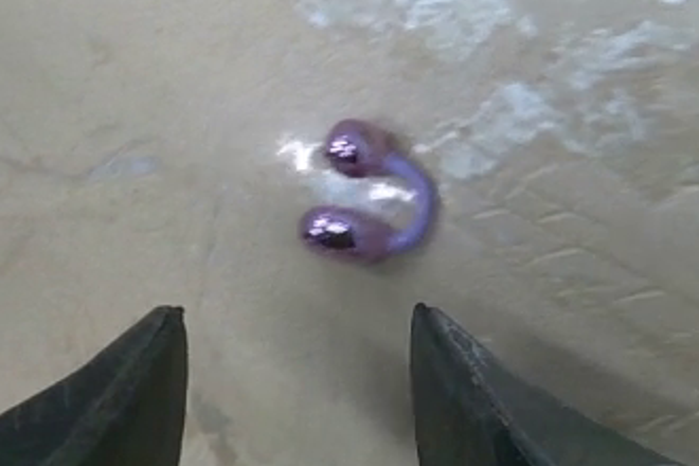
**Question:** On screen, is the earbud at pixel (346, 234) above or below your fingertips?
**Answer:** above

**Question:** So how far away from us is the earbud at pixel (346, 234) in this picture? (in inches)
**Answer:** around 6.8 inches

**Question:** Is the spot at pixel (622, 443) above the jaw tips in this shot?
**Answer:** no

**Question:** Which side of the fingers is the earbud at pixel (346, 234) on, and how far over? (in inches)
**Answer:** 0.4 inches to the right

